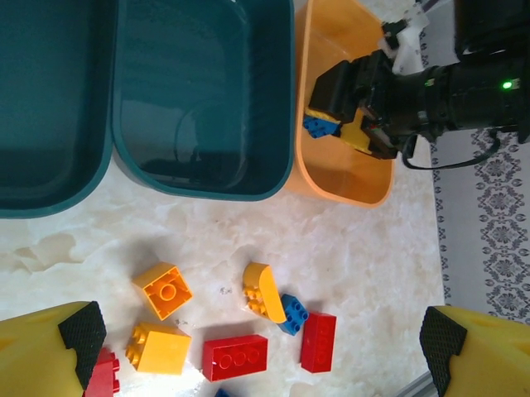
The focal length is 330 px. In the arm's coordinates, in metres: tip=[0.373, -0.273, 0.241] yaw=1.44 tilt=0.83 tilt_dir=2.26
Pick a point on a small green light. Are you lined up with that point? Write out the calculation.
Small green light: at (505, 85)
Going straight down, the gripper lands at: (102, 265)
Error right in the picture ≈ 0.215 m
Error up in the picture ≈ 0.133 m
Picture right, in the arm's axes = (cos(yaw), sin(yaw)) = (cos(1.44), sin(1.44)) = (0.130, 0.991)
Picture up, in the arm's axes = (-sin(yaw), cos(yaw)) = (-0.991, 0.130)
Move = error right × picture right + error up × picture up = 0.215 × (0.130, 0.991) + 0.133 × (-0.991, 0.130) = (-0.104, 0.230) m
New position = tip + move = (0.373, -0.273) + (-0.104, 0.230) = (0.269, -0.043) m
Length of the move = √((-0.104)² + 0.230²) = 0.252 m
Lined up (within 0.02 m)? 0.252 ≥ 0.02, so no
